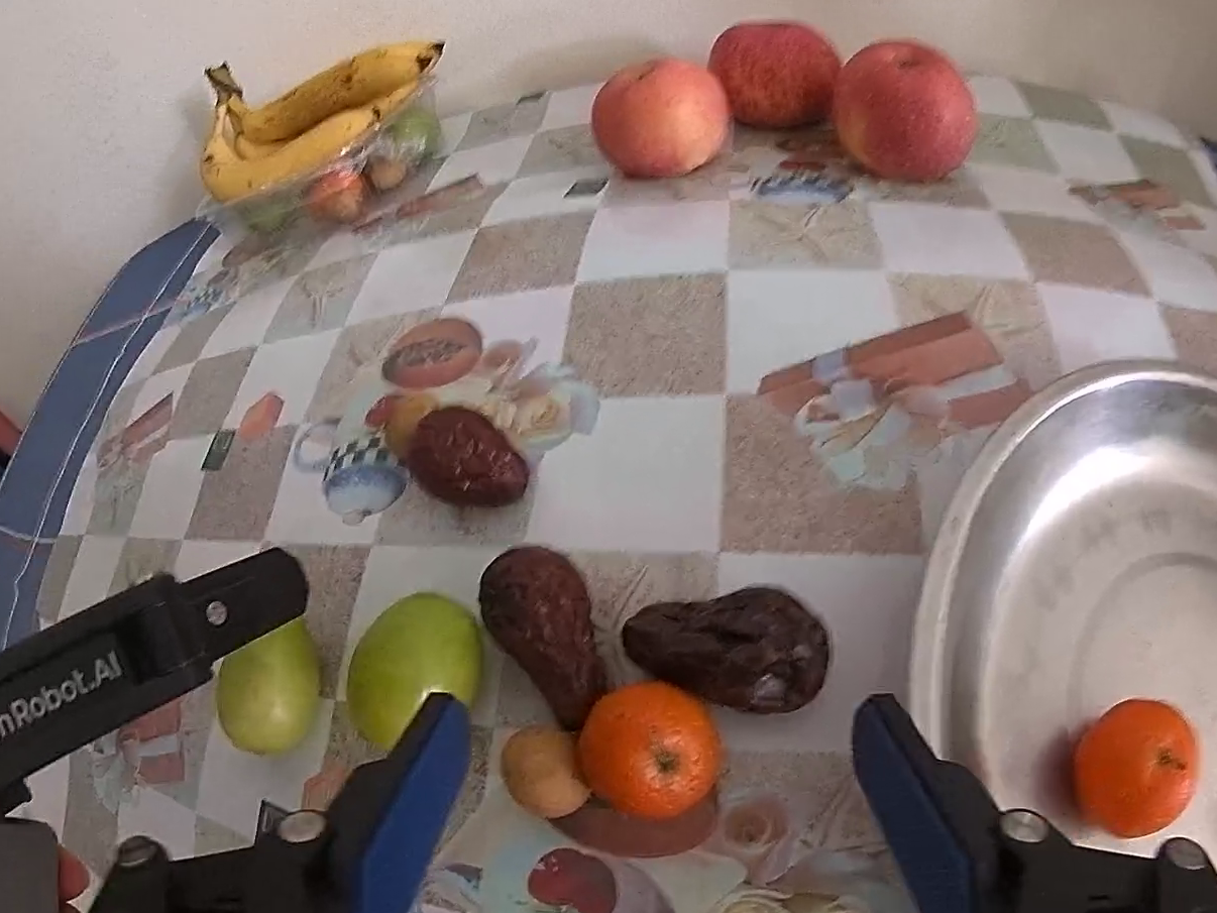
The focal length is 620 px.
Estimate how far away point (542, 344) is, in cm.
23.9
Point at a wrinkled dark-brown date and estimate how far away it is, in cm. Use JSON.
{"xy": [751, 650], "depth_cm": 14.3}
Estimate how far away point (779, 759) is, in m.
0.161
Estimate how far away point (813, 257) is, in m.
0.230
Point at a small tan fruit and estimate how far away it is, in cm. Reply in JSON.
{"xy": [544, 782], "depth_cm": 14.9}
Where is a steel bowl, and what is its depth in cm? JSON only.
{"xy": [1149, 536], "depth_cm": 16.2}
